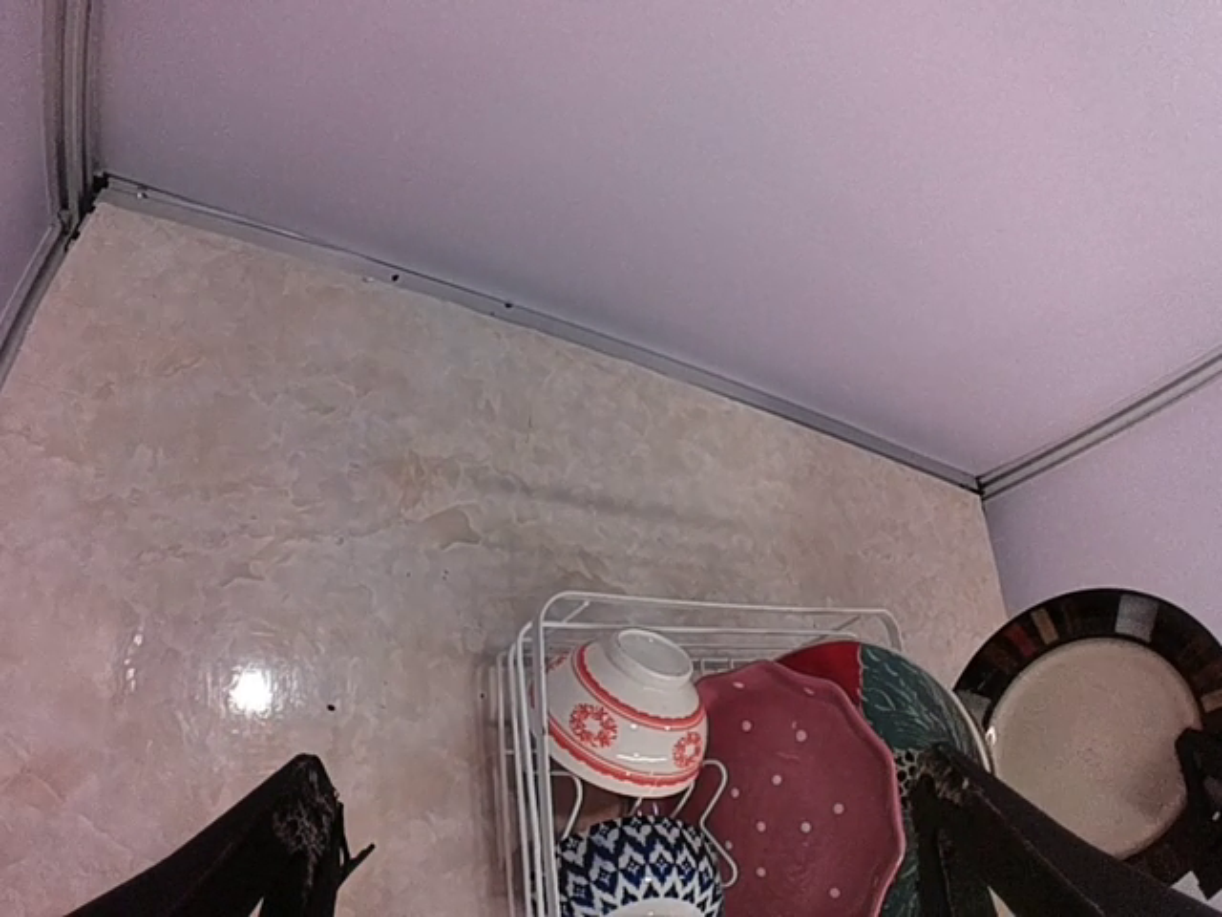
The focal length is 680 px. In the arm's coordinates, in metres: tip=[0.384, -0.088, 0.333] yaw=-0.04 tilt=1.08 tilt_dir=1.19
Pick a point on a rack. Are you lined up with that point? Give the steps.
Rack: at (707, 629)
Going straight down, the gripper lands at: (321, 793)
Gap right in the picture ≈ 0.219 m
Gap up in the picture ≈ 0.115 m
Picture right, in the arm's axes = (cos(yaw), sin(yaw)) = (cos(-0.04), sin(-0.04)) = (0.999, -0.040)
Picture up, in the arm's axes = (-sin(yaw), cos(yaw)) = (0.040, 0.999)
Move = gap right * picture right + gap up * picture up = 0.219 * (0.999, -0.040) + 0.115 * (0.040, 0.999) = (0.223, 0.106) m
Target = tip + move = (0.384, -0.088) + (0.223, 0.106) = (0.607, 0.018) m
Distance to move = sqrt(0.223^2 + 0.106^2) = 0.247 m
Lined up (within 0.02 m)? 0.247 >= 0.02, so no
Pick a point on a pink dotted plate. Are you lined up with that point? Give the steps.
Pink dotted plate: at (808, 822)
Going straight down, the gripper lands at: (321, 793)
Gap right in the picture ≈ 0.247 m
Gap up in the picture ≈ -0.016 m
Picture right, in the arm's axes = (cos(yaw), sin(yaw)) = (cos(-0.04), sin(-0.04)) = (0.999, -0.040)
Picture up, in the arm's axes = (-sin(yaw), cos(yaw)) = (0.040, 0.999)
Move = gap right * picture right + gap up * picture up = 0.247 * (0.999, -0.040) + (-0.016) * (0.040, 0.999) = (0.246, -0.026) m
Target = tip + move = (0.384, -0.088) + (0.246, -0.026) = (0.630, -0.114) m
Distance to move = sqrt(0.246^2 + (-0.026)^2) = 0.247 m
Lined up (within 0.02 m)? 0.247 >= 0.02, so no
